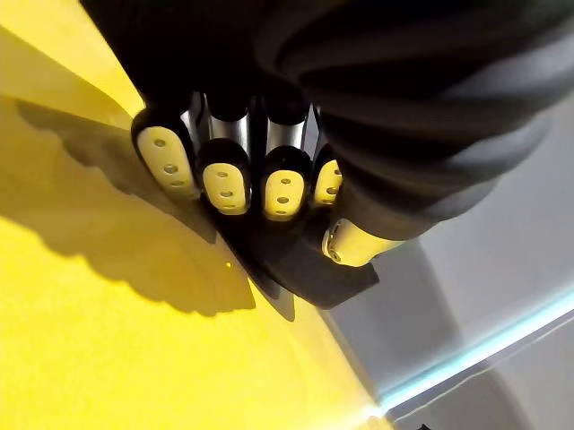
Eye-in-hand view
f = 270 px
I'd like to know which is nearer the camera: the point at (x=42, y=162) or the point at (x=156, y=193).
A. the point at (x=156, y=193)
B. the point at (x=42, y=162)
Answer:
B
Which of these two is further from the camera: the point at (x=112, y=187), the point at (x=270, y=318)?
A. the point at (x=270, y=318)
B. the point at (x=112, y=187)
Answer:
A
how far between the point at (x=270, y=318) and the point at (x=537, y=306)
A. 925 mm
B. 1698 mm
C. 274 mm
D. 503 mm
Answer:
A
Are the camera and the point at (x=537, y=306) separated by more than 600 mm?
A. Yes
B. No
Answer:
A
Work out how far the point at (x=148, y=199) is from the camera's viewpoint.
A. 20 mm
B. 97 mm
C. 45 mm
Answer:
B
